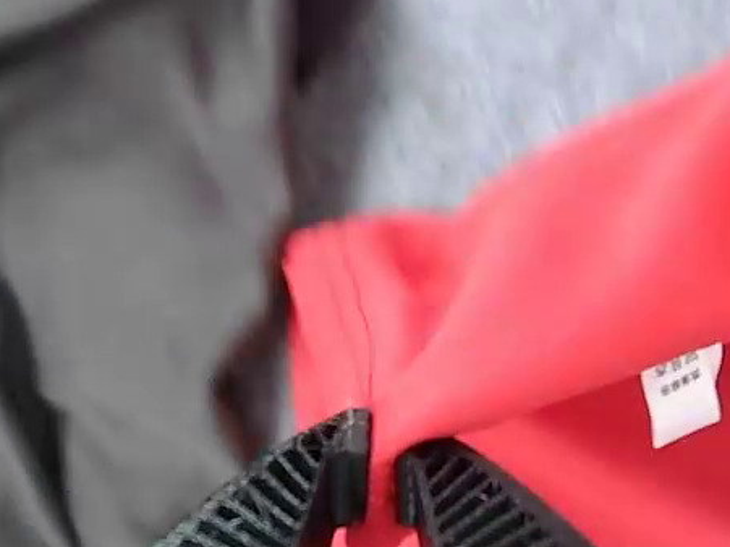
Q: Between pixel (424, 487) and pixel (229, 156), which is at greater depth?
A: Pixel (229, 156) lies farther out.
Q: What's the camera depth reading for pixel (337, 109)?
A: Pixel (337, 109) sits about 23.7 cm away.
Q: what depth is pixel (88, 97) at
A: Looks like 20.9 cm.
Q: depth of pixel (72, 298)
A: Depth: 21.1 cm.
Q: Length of the straight line joining pixel (88, 97) and pixel (72, 298)?
A: Approximately 5.5 cm.
Q: Give the depth of pixel (266, 394) relative to the camera.
A: Roughly 22.1 cm from the viewpoint.
Q: What is the depth value of pixel (123, 83)?
A: It's about 20.7 cm away.
